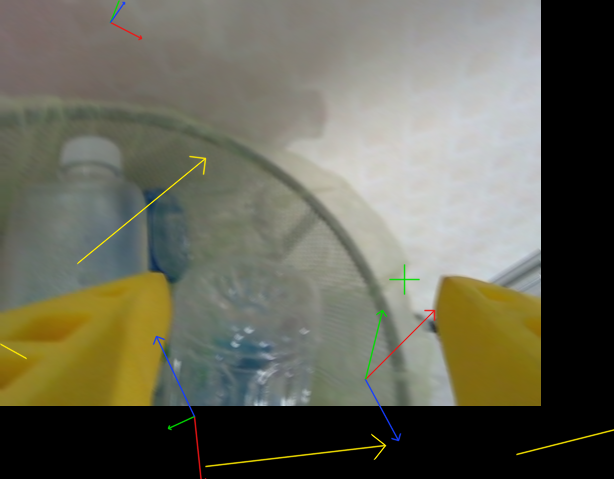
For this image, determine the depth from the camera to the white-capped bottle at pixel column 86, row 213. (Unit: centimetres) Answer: 16.6 cm.
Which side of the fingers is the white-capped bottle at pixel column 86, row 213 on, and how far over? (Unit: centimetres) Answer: Left by 9.9 cm.
